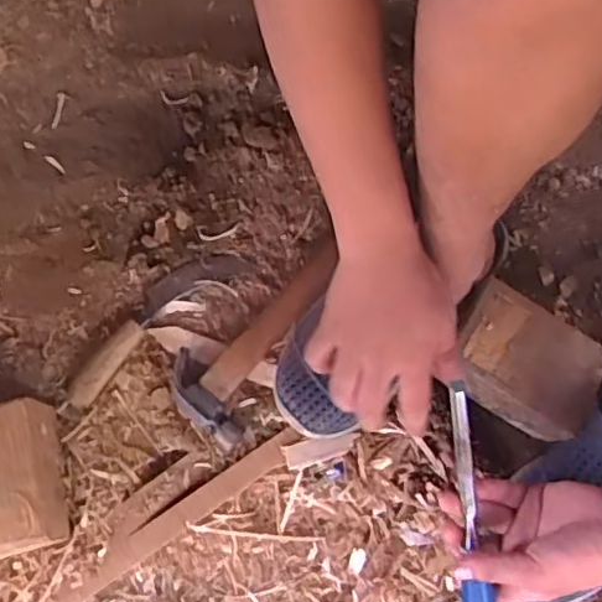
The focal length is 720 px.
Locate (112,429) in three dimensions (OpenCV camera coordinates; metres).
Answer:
(-0.172, 0.117, 0.656)

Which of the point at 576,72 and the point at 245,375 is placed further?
the point at 245,375

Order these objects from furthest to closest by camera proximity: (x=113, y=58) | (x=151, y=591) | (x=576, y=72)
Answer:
(x=113, y=58)
(x=151, y=591)
(x=576, y=72)

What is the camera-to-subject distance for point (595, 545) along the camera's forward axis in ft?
1.554

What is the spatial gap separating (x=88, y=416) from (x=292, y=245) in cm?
24.6

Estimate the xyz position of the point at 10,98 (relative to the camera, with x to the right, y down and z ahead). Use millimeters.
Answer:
(-307, -214, 759)

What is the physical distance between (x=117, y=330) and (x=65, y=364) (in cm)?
5.8

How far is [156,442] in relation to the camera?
2.154ft

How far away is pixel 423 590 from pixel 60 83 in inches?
24.24

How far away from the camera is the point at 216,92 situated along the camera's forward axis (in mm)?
750

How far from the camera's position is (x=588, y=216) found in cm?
67.8

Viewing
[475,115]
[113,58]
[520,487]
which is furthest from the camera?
[113,58]

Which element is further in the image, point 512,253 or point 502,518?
point 512,253

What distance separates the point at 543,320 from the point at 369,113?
264mm

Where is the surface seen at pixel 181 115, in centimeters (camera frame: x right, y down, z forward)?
(-12.5, -19.3, 74.9)

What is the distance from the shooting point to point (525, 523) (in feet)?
1.736

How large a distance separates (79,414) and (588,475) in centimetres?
43.6

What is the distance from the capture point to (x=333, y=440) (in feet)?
2.066

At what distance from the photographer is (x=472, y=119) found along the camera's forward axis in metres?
0.375

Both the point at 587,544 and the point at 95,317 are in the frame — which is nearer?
the point at 587,544

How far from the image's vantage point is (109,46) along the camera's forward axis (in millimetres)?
775

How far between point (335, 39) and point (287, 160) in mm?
308

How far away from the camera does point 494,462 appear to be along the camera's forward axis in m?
0.621
